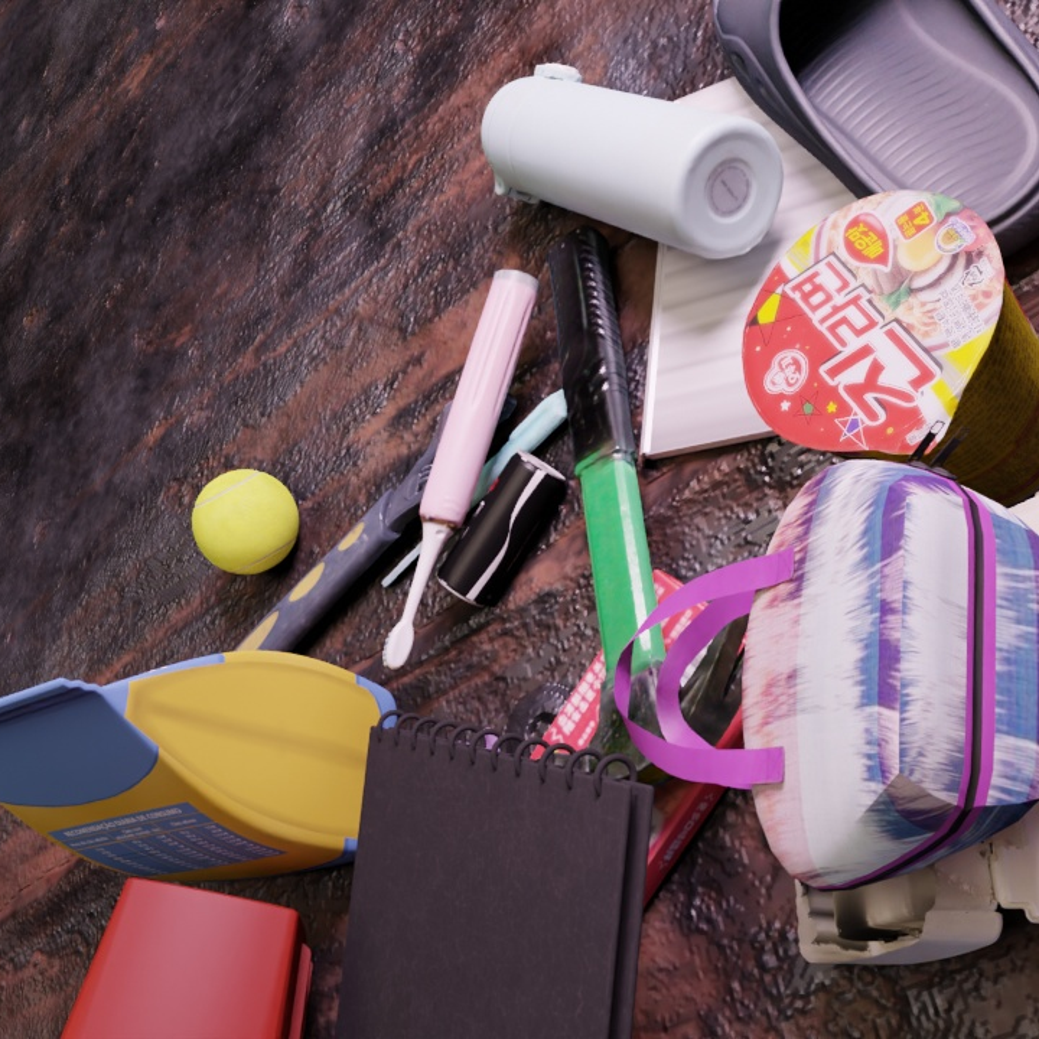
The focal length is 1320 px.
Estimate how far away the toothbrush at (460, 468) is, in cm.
69.5
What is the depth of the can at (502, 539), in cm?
69.4
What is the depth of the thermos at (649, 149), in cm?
68.8
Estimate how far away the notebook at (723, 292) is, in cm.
64.6
